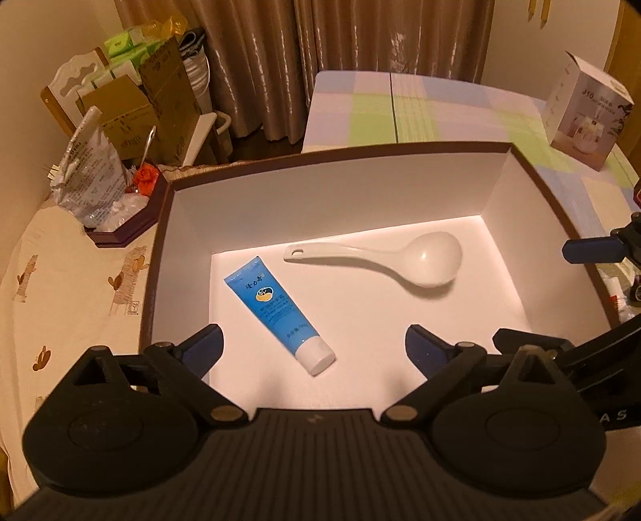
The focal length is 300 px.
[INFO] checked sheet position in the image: (441,108)
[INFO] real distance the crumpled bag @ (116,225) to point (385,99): 73.9 cm
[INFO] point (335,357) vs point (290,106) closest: point (335,357)
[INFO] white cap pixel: (315,355)
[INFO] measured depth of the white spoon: 29.6 cm
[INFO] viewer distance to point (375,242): 32.6 cm
